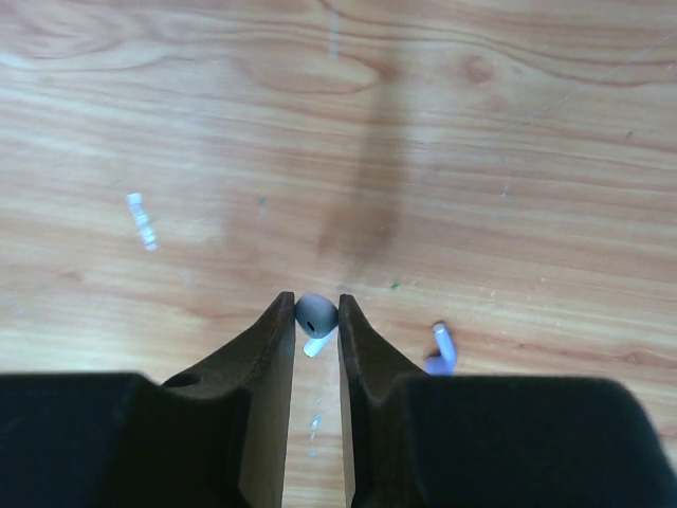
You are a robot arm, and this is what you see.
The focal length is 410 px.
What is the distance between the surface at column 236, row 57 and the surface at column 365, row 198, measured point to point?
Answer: 6.5 centimeters.
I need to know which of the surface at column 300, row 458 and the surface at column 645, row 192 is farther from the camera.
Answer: The surface at column 300, row 458.
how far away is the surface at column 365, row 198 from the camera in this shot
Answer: 15.6 centimeters.
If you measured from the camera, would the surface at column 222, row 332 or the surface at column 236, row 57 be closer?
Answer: The surface at column 236, row 57.
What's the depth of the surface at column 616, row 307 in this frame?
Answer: 18.0 centimeters.
